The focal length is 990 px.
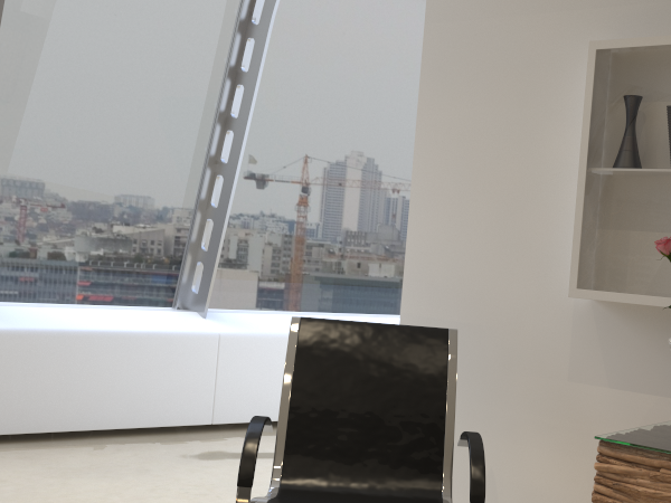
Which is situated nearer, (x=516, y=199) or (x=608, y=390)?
(x=608, y=390)

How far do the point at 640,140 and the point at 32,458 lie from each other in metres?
3.59

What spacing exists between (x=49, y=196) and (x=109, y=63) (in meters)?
0.86

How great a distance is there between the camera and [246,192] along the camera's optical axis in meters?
6.70

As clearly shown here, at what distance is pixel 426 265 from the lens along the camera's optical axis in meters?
4.14

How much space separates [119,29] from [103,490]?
2.66 m

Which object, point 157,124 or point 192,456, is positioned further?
point 157,124

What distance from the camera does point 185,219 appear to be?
653cm

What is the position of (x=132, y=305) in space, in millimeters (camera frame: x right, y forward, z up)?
(-1301, 6543, -350)

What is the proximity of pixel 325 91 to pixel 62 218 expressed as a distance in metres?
1.92

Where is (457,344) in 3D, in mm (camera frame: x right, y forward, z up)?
(498, 4006, -380)

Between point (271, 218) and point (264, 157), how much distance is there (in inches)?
17.6

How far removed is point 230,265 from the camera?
6.83 metres

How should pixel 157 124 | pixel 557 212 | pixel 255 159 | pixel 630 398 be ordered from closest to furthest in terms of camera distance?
pixel 630 398 → pixel 557 212 → pixel 157 124 → pixel 255 159

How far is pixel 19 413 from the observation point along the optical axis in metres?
5.65

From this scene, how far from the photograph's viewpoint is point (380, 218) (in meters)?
7.37

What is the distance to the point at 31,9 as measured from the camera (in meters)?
5.61

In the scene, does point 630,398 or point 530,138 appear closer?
point 630,398

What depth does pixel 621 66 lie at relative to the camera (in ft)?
11.1

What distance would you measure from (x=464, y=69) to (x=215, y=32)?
8.42ft

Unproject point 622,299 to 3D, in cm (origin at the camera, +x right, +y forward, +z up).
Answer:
(99, 335, -16)

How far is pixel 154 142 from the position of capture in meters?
6.25

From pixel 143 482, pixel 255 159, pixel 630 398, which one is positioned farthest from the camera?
pixel 255 159
